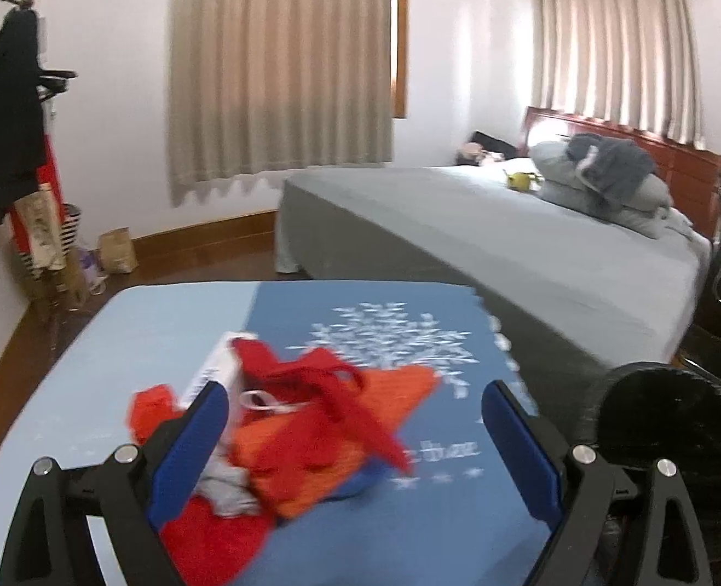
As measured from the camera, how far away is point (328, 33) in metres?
1.736

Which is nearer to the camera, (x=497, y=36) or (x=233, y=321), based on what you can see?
(x=233, y=321)

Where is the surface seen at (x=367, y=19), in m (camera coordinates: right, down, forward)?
(0.055, -1.919, 1.795)

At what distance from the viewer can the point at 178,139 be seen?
1621mm

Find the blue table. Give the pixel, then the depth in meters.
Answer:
(409,540), 0.188 meters

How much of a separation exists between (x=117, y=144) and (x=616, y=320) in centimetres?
234.9

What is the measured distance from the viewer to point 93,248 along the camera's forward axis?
64.54 inches

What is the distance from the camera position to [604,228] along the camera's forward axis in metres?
1.108

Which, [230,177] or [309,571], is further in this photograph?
[230,177]

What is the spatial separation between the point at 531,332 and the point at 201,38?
2152mm

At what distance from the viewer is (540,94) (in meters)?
2.142

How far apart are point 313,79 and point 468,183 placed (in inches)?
47.78

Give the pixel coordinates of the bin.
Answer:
(682, 430)

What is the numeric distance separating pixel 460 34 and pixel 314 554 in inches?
134.56

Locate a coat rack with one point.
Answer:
(20,118)

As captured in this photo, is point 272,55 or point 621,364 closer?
point 621,364

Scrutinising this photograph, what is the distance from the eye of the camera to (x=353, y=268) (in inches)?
47.74

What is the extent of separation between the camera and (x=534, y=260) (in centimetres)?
73.9

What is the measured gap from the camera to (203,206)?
1.960m

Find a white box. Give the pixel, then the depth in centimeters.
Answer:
(214,370), 26.3 centimeters

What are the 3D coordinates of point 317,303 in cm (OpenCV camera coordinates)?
(-6.0, 1.5, 46.5)
